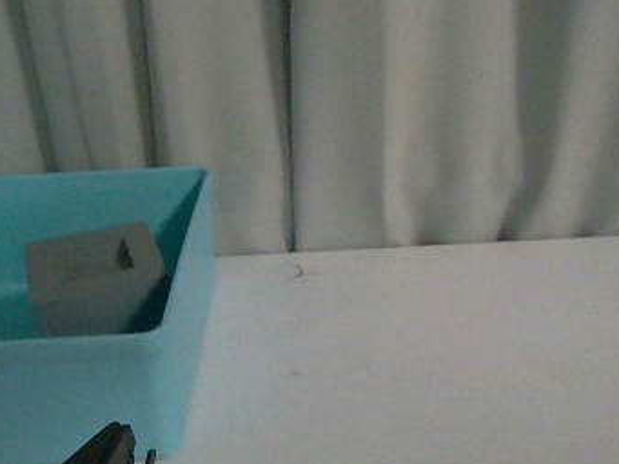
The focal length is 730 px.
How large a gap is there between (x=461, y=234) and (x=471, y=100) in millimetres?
136

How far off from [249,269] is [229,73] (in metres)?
0.175

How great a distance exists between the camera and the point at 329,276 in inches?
25.01

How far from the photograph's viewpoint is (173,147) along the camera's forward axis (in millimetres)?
607

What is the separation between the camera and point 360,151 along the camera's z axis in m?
0.614

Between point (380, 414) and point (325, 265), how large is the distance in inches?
7.87

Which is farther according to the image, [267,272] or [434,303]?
[267,272]

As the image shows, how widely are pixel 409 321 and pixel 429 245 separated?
12.8 cm

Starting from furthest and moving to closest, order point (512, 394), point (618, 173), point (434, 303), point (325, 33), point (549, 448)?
point (618, 173)
point (434, 303)
point (325, 33)
point (512, 394)
point (549, 448)

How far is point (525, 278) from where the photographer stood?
24.42 inches

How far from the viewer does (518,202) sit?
671 millimetres

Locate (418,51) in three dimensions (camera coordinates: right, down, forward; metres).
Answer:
(0.087, -0.143, 0.578)

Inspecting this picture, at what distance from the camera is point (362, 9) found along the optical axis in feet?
1.783

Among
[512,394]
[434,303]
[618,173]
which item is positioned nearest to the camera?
[512,394]

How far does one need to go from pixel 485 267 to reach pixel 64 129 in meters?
0.377

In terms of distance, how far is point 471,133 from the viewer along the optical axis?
620mm

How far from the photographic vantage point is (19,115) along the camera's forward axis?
60.2cm

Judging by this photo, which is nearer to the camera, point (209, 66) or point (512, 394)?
point (512, 394)

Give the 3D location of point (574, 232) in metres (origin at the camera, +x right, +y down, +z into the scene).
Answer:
(0.253, 0.001, 0.680)

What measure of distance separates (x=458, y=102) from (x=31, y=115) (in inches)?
13.89

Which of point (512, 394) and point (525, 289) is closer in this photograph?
point (512, 394)

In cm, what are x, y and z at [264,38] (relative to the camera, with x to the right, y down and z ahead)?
(-3.5, -15.0, 57.2)

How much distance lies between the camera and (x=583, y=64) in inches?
22.76
